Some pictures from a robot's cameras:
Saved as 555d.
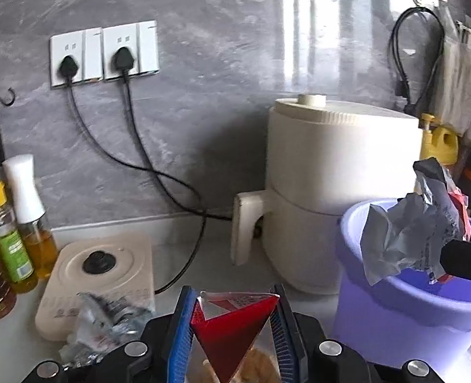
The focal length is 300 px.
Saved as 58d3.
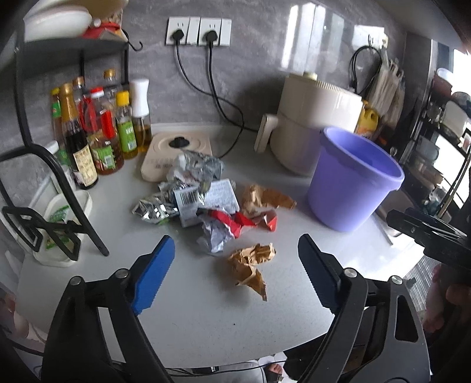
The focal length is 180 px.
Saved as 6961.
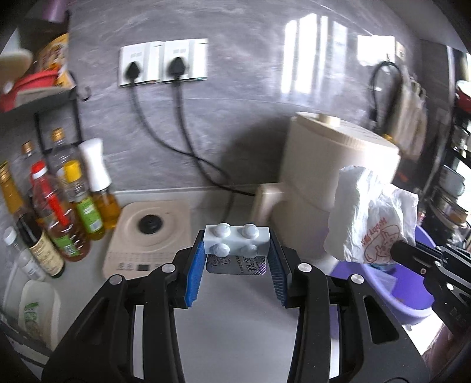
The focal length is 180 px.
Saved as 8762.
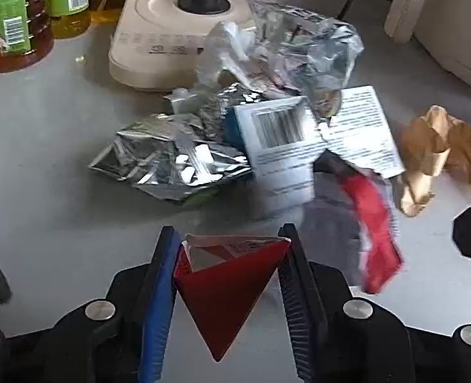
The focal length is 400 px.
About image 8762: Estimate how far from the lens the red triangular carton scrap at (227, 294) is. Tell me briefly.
108 mm.
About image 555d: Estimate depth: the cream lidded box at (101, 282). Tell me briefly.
Around 384 mm.
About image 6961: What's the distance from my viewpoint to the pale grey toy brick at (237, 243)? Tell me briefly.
The depth is 104 mm.
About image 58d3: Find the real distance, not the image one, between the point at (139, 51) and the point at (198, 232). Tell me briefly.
500 mm or so.
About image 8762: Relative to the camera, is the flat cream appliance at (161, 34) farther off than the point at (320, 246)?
Yes
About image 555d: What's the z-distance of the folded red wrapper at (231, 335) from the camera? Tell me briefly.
98 mm or so.
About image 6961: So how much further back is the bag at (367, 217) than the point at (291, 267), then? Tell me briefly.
Roughly 32 mm.
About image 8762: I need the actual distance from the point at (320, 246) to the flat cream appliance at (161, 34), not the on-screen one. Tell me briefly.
Looks like 246 mm.
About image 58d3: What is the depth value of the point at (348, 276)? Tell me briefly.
It's 64 mm away.
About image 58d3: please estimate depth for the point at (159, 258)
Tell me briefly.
I'd estimate 88 mm.
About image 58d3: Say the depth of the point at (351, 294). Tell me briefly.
About 53 mm.
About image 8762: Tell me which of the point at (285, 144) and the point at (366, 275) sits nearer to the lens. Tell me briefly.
The point at (366, 275), I think.
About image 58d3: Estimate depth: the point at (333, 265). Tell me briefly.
75 mm, roughly.
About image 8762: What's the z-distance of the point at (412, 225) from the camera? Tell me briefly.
The camera is 238 mm from the point at (412, 225).
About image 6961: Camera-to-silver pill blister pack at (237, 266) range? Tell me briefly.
114 mm, roughly.
